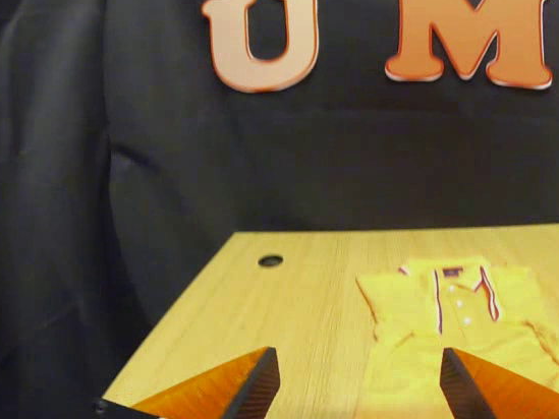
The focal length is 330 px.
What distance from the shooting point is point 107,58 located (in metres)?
0.73

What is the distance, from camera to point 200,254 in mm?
885

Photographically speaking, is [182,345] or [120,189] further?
[120,189]

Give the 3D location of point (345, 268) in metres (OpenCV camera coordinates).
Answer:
(0.127, 0.134, 0.620)

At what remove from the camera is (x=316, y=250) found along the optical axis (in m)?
0.72

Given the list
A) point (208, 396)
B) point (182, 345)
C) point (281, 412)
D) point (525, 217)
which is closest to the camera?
point (208, 396)

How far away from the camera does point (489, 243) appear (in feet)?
1.96

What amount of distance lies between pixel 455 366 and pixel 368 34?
709 millimetres

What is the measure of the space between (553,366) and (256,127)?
763 mm

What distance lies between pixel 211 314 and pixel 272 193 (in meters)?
0.39

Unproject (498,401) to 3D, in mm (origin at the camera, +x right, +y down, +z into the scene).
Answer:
(71, 79, 76)

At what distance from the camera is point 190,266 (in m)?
0.89

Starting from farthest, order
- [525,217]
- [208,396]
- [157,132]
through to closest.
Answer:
[157,132] > [525,217] > [208,396]

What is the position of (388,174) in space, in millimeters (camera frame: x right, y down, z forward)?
(247, -93, 712)

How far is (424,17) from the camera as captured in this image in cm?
52.9

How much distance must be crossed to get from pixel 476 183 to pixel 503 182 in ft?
0.23

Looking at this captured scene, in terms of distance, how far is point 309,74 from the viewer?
2.190 ft

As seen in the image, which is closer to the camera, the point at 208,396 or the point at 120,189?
the point at 208,396

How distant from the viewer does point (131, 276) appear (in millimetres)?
859

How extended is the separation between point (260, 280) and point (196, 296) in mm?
133

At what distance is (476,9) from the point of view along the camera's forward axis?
0.47 m

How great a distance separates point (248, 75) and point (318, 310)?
59.2 cm
